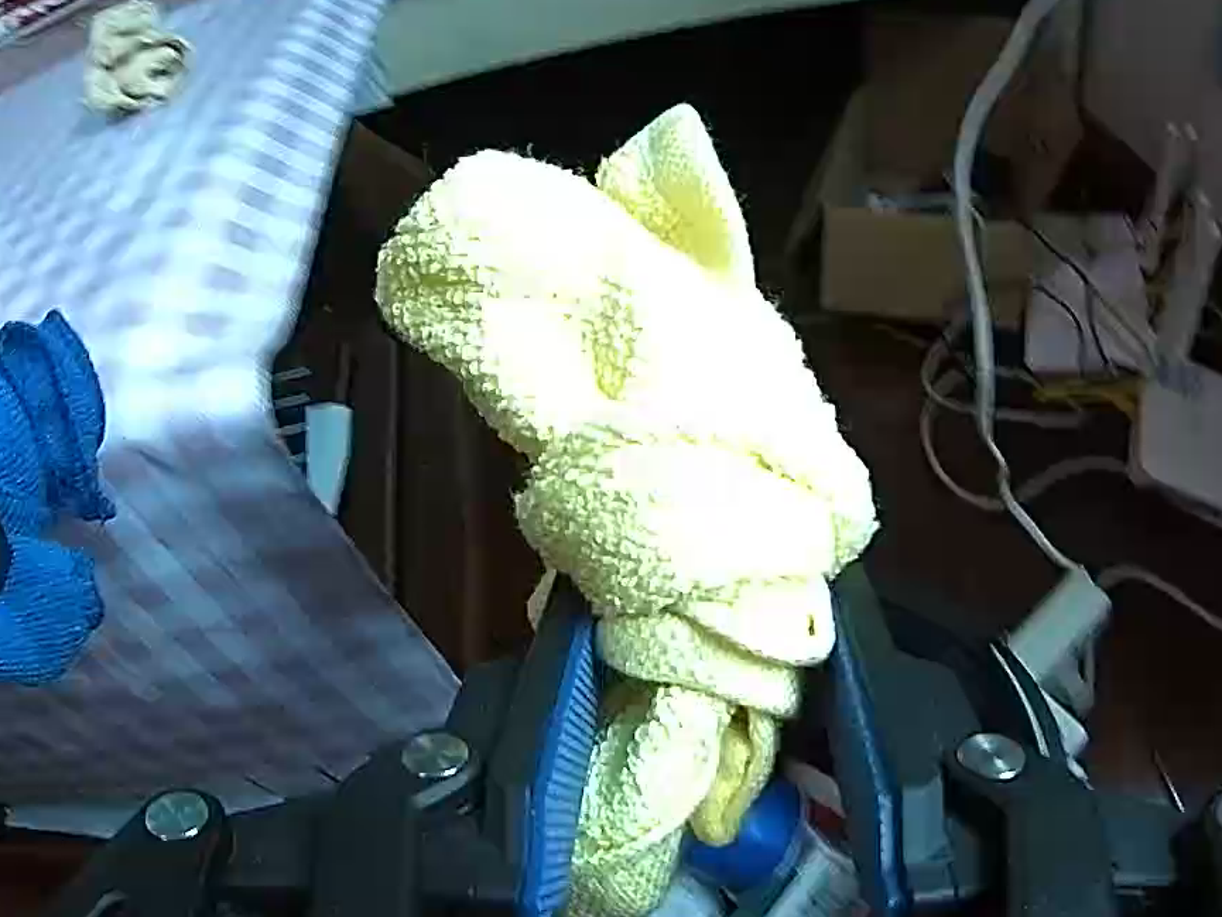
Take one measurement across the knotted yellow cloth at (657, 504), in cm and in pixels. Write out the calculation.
Actual size ≈ 4.1 cm
Edges: (531, 543), (848, 446)
Size in pixels = √((848 - 531)² + (543 - 446)²) = 332 px
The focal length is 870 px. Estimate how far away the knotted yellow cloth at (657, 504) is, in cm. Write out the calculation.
Distance = focal length × actual size / size in pixels = 870 × 4.1 / 332 = 10.7 cm
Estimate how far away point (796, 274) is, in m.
0.90
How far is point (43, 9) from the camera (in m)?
0.59
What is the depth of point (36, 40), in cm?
59.6
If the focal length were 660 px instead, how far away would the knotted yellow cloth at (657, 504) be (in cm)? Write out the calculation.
Distance = focal length × actual size / size in pixels = 660 × 4.1 / 332 = 8.2 cm
